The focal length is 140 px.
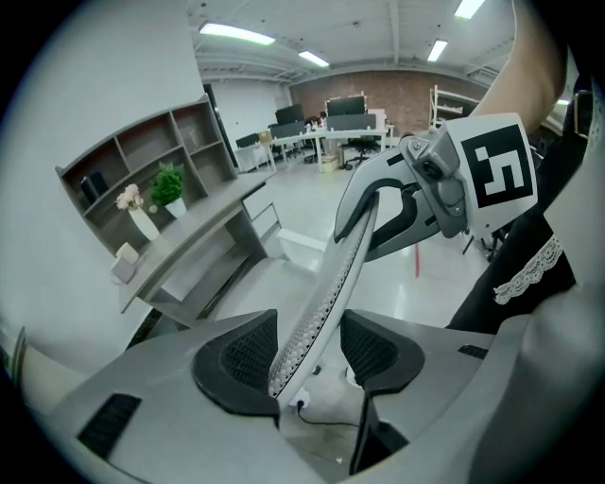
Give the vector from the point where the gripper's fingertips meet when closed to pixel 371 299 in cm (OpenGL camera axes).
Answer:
(42.9, -32.1, -74.2)

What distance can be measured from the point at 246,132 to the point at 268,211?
3949 mm

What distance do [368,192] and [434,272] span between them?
3.924ft

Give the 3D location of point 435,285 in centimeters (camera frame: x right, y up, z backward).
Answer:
(91.9, -31.0, -78.0)

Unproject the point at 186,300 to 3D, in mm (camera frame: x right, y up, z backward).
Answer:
(-746, -366, -712)

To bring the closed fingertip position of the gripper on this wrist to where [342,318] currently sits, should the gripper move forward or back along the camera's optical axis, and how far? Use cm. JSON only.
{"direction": "back", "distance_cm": 2.5}

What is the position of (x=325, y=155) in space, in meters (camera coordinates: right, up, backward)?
(0.399, 1.698, -2.532)

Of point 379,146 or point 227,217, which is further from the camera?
point 379,146

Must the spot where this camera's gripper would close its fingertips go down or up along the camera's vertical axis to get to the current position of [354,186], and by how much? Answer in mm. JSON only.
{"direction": "up", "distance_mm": 107}

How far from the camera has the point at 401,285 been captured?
0.862 metres

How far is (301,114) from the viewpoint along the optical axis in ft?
6.836

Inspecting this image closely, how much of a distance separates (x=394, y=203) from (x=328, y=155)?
168.1cm

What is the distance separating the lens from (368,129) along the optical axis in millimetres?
1749

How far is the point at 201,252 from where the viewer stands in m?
0.857

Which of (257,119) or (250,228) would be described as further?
(257,119)

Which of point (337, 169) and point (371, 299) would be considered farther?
point (337, 169)

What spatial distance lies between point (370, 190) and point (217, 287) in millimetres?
969

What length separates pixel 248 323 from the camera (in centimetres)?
6.5

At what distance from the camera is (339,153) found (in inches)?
103.16

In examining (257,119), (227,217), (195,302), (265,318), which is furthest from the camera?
(257,119)

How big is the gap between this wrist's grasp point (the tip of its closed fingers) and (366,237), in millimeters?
73

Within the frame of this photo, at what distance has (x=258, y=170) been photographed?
3674mm

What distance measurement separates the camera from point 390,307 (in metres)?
0.779

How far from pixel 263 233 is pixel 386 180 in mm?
845

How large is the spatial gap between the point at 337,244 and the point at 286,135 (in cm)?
310.9

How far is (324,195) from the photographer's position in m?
1.991

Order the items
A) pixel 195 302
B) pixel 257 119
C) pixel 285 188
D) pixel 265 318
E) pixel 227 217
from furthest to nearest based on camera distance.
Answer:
1. pixel 257 119
2. pixel 285 188
3. pixel 195 302
4. pixel 227 217
5. pixel 265 318
